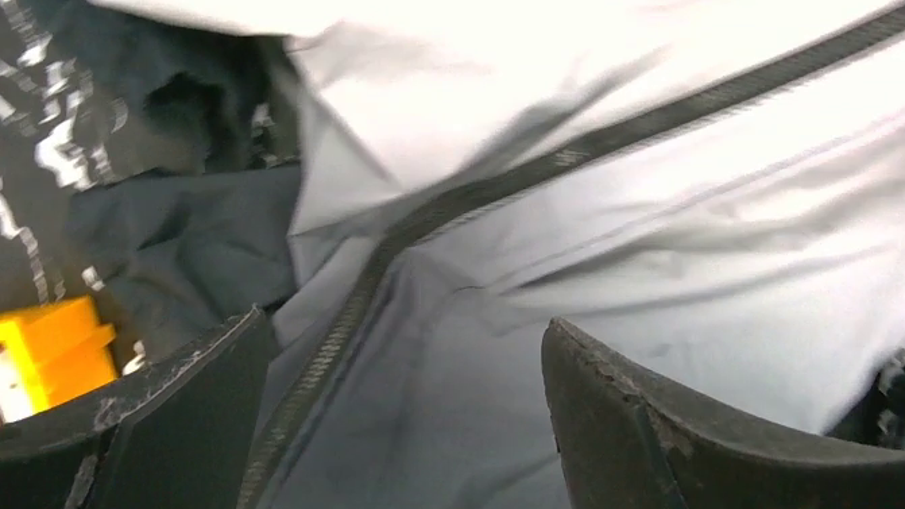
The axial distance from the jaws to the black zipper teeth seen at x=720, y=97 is 13.0 centimeters.
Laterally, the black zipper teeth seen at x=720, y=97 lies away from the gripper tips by 13.8 centimeters to the right.
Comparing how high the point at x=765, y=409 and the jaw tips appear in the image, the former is lower.
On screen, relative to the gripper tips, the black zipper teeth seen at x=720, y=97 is higher.
